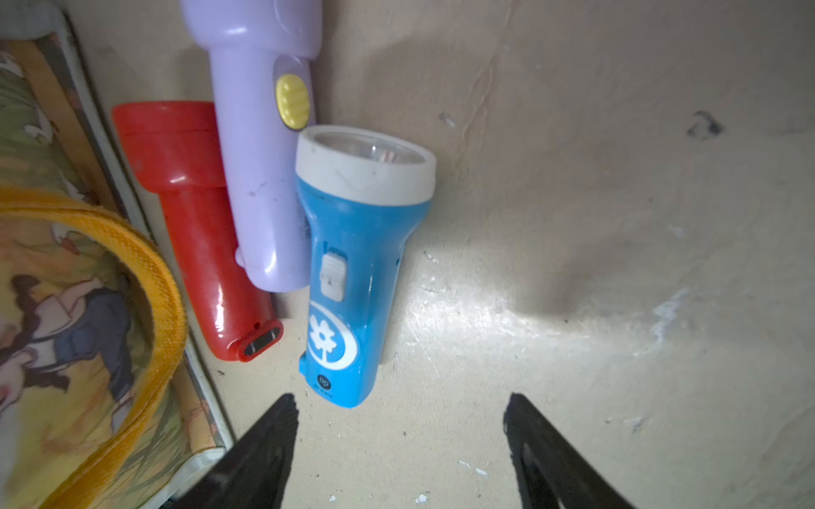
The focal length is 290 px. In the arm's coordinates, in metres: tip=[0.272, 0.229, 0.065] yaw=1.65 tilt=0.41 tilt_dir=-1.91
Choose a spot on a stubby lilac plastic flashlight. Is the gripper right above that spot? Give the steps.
Stubby lilac plastic flashlight: at (261, 37)
Spot straight below the gripper: (442, 333)
Offset right in the picture ≈ -0.054 m
Offset up in the picture ≈ 0.111 m
Picture right, in the arm's axes = (cos(yaw), sin(yaw)) = (cos(1.65), sin(1.65)) = (-0.079, 0.997)
Picture up, in the arm's axes = (-sin(yaw), cos(yaw)) = (-0.997, -0.079)
Move = offset right · picture right + offset up · picture up = -0.054 · (-0.079, 0.997) + 0.111 · (-0.997, -0.079) = (-0.106, -0.063) m
Goal = tip + move = (0.272, 0.229) + (-0.106, -0.063) = (0.166, 0.166) m
Distance to move = √((-0.106)² + (-0.063)²) = 0.123 m
Lined up (within 0.02 m)? 0.123 ≥ 0.02, so no
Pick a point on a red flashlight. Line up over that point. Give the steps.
Red flashlight: at (168, 131)
Spot straight below the gripper: (442, 333)
Offset right in the picture ≈ -0.104 m
Offset up in the picture ≈ 0.084 m
Picture right, in the arm's axes = (cos(yaw), sin(yaw)) = (cos(1.65), sin(1.65)) = (-0.079, 0.997)
Picture up, in the arm's axes = (-sin(yaw), cos(yaw)) = (-0.997, -0.079)
Move = offset right · picture right + offset up · picture up = -0.104 · (-0.079, 0.997) + 0.084 · (-0.997, -0.079) = (-0.076, -0.110) m
Goal = tip + move = (0.272, 0.229) + (-0.076, -0.110) = (0.196, 0.119) m
Distance to move = √((-0.076)² + (-0.110)²) = 0.134 m
Lined up before the move (within 0.02 m)? 0.134 ≥ 0.02, so no
